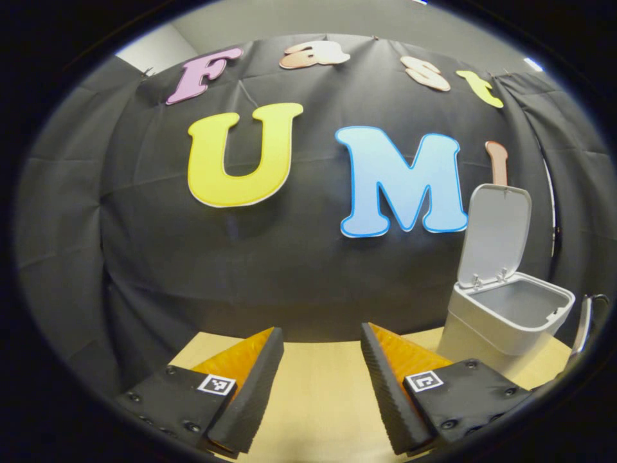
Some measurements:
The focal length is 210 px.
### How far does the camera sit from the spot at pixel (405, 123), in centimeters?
47.6 cm

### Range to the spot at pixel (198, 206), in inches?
19.9 in

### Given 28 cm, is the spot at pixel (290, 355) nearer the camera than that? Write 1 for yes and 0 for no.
0

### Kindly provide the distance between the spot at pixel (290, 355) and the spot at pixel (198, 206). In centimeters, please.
53.8 cm

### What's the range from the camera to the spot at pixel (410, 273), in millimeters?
500 mm

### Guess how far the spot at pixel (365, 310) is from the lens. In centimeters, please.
51.7 cm

